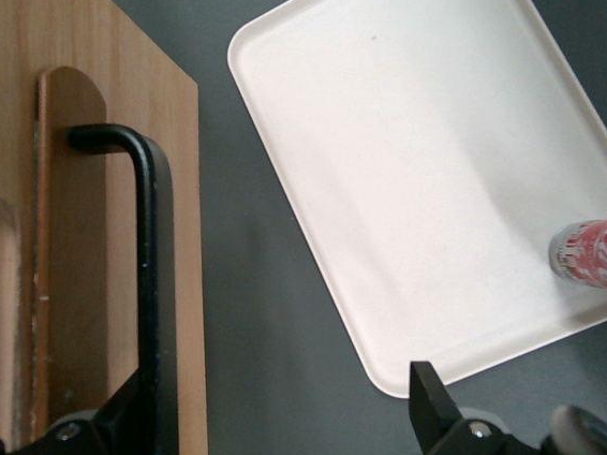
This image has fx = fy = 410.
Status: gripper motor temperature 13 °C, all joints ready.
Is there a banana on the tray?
No, there is no banana on the tray.
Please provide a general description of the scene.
A white tray with rounded corners rests on a dark grey surface, and a red and white cylindrical item lies near its right side. On the left is a light wooden panel with a black bar handle. Dark parts of what appears to be a gripper are visible along the bottom edge.
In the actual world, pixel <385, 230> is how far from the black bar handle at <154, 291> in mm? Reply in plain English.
282 mm or so.
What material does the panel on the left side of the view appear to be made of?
The panel appears to be made of wood.
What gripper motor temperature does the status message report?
13 °C
